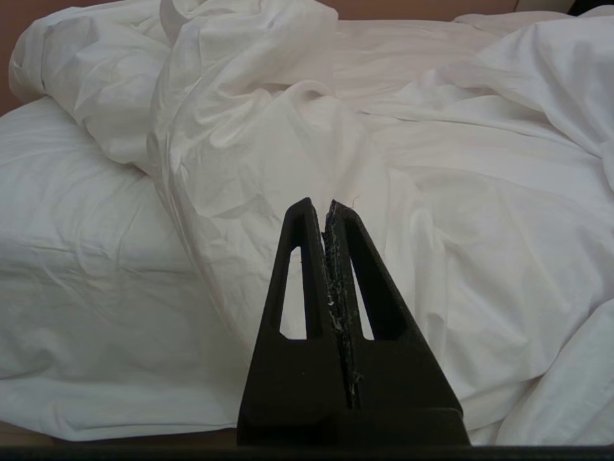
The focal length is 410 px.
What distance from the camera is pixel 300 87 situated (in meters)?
0.327

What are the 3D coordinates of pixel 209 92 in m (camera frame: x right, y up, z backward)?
(-0.070, 0.098, -0.290)

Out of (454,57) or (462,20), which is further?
(462,20)

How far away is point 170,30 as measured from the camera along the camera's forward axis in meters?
0.478

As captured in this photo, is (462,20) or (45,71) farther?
(462,20)

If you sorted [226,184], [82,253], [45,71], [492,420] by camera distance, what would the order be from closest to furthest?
[226,184] < [492,420] < [82,253] < [45,71]

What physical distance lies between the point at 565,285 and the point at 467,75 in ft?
1.201

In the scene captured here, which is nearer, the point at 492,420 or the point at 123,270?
the point at 492,420

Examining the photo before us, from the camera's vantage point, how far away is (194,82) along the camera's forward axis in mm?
322

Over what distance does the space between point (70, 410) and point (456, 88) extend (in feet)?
2.239

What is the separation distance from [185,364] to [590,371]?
0.406m

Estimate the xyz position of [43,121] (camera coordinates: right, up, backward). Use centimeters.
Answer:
(-42.6, 17.6, -64.7)

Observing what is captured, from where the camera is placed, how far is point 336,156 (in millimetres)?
312

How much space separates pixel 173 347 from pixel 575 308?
1.339 feet

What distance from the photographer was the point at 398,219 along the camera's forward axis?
1.060ft

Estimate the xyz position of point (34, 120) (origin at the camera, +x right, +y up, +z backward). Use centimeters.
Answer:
(-44.7, 18.1, -65.5)

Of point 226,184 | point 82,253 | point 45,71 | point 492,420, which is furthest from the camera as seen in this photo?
point 45,71

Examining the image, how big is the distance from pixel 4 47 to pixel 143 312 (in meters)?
1.768

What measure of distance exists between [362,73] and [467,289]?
60.9 cm

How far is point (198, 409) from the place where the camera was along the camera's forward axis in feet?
1.623

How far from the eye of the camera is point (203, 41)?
318 millimetres

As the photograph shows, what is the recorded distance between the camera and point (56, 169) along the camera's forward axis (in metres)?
0.490

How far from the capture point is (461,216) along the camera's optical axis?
1.094ft
